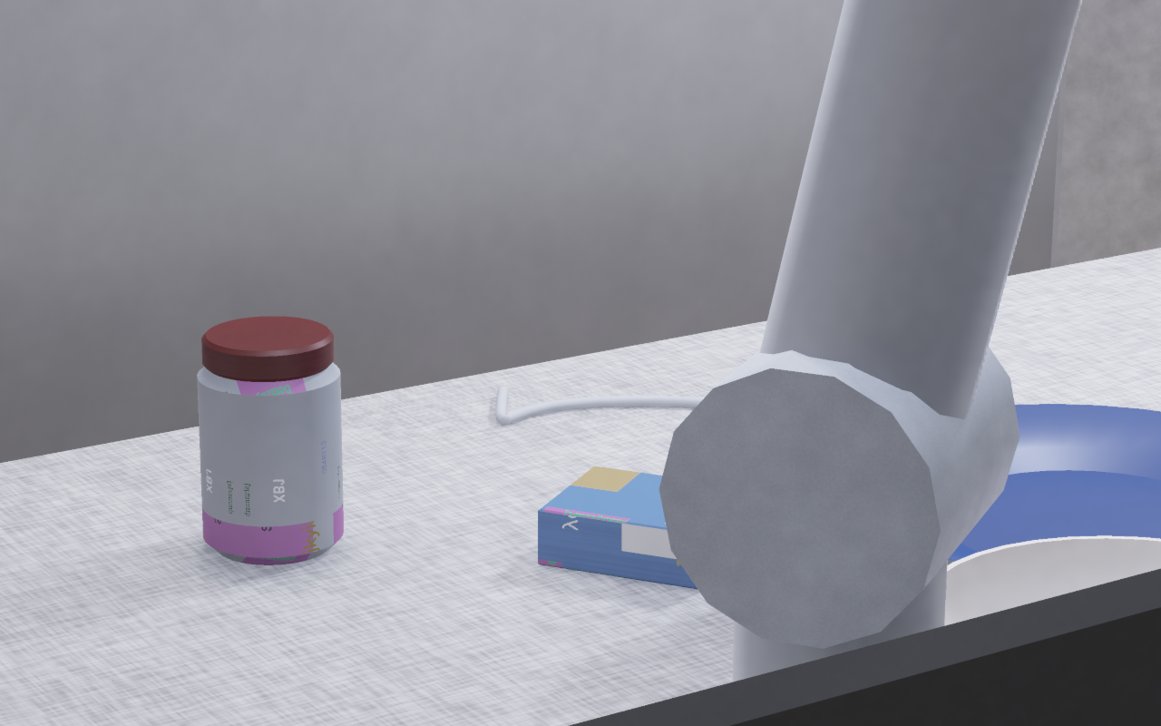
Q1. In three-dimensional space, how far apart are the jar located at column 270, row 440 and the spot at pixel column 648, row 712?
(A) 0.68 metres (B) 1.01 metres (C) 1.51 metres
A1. (A) 0.68 metres

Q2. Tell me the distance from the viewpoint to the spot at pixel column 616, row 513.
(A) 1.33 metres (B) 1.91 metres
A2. (A) 1.33 metres

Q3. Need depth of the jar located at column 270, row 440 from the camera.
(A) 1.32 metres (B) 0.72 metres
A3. (A) 1.32 metres

